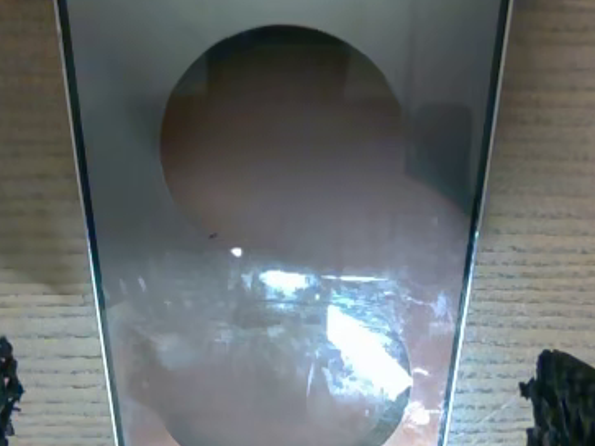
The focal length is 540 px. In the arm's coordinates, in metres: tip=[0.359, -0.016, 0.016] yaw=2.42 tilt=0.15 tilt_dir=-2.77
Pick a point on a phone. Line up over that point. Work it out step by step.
Phone: pixel (281, 192)
Going straight down, the gripper lands at: (274, 325)
Gap right in the image ~ 0.002 m
Gap up in the image ~ 0.030 m
Image right, in the arm's axes = (cos(yaw), sin(yaw)) = (cos(2.42), sin(2.42)) = (-0.751, 0.661)
Image up, in the arm's axes = (-sin(yaw), cos(yaw)) = (-0.661, -0.751)
Move = gap right * image right + gap up * image up = 0.002 * (-0.751, 0.661) + 0.030 * (-0.661, -0.751) = (-0.021, -0.021) m
New position = tip + move = (0.359, -0.016) + (-0.021, -0.021) = (0.338, -0.037) m
Distance to move = sqrt((-0.021)**2 + (-0.021)**2) = 0.030 m
Lined up already (within 0.02 m)? 0.030 >= 0.02, so no
